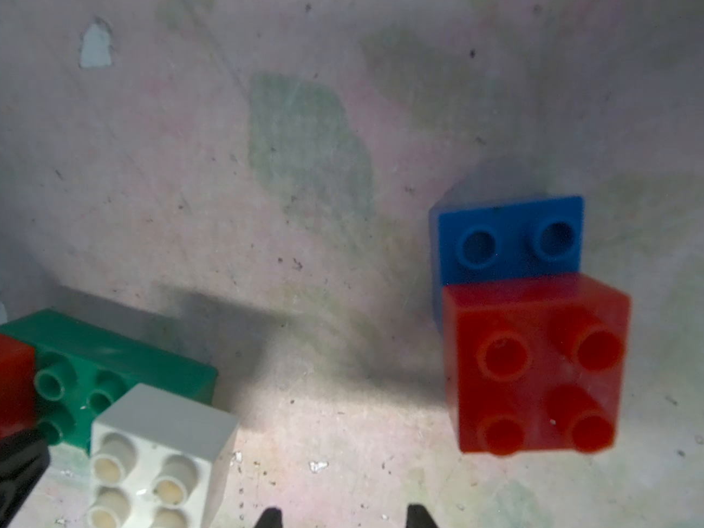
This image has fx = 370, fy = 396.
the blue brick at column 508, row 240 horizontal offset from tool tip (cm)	right: 3.9
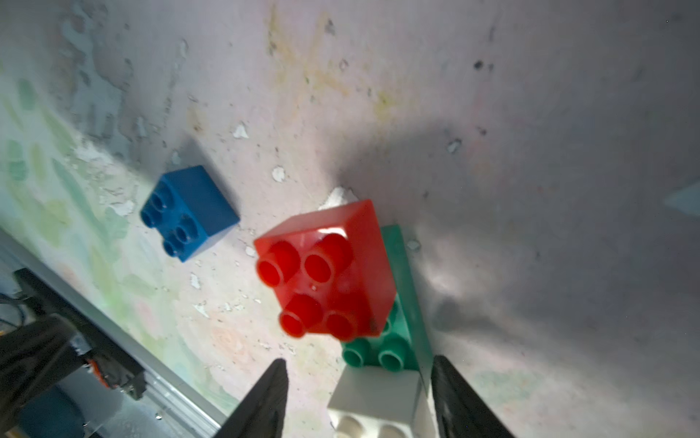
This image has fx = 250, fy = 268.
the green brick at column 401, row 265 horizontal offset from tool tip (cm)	right: 1.9
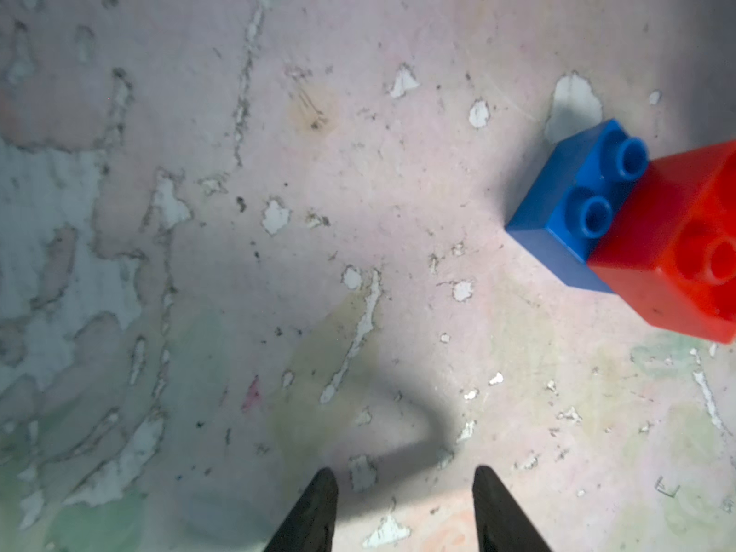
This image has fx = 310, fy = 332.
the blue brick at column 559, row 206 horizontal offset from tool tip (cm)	right: 4.0
